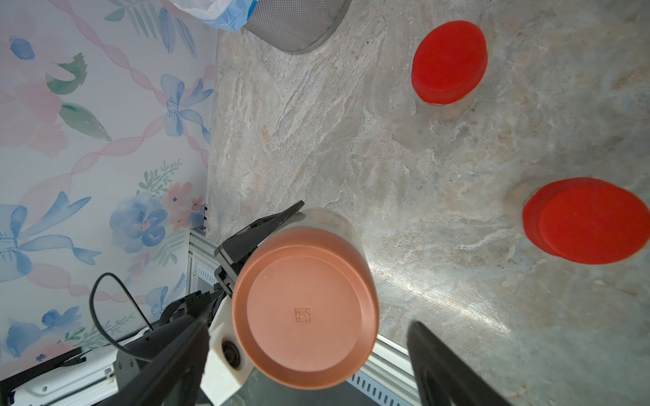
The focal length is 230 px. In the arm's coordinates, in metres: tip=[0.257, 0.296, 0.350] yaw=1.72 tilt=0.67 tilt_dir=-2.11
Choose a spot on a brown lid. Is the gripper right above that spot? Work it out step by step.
Brown lid: at (305, 310)
Going straight down, the gripper lands at: (337, 307)
Offset right in the picture: about -0.016 m
Offset up in the picture: about -0.004 m
Picture right, in the arm's axes = (cos(yaw), sin(yaw)) = (cos(1.72), sin(1.72)) = (-0.149, 0.989)
Picture up, in the arm's axes = (-sin(yaw), cos(yaw)) = (-0.989, -0.149)
Move = offset right * picture right + offset up * picture up = -0.016 * (-0.149, 0.989) + (-0.004) * (-0.989, -0.149) = (0.006, -0.015) m
New position = tip + move = (0.257, 0.296) + (0.006, -0.015) = (0.263, 0.281) m
Length of the move = sqrt(0.006^2 + (-0.015)^2) = 0.016 m
Lined up (within 0.02 m)? 0.016 < 0.02, so yes
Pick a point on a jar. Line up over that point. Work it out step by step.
Jar: at (450, 60)
Going straight down, the gripper lands at: (337, 307)
Offset right in the picture: about 0.043 m
Offset up in the picture: about 0.182 m
Picture right, in the arm's axes = (cos(yaw), sin(yaw)) = (cos(1.72), sin(1.72)) = (-0.149, 0.989)
Picture up, in the arm's axes = (-sin(yaw), cos(yaw)) = (-0.989, -0.149)
Move = offset right * picture right + offset up * picture up = 0.043 * (-0.149, 0.989) + 0.182 * (-0.989, -0.149) = (-0.186, 0.015) m
New position = tip + move = (0.257, 0.296) + (-0.186, 0.015) = (0.071, 0.311) m
Length of the move = sqrt((-0.186)^2 + 0.015^2) = 0.187 m
Lined up to begin with (within 0.02 m)? 0.187 >= 0.02, so no
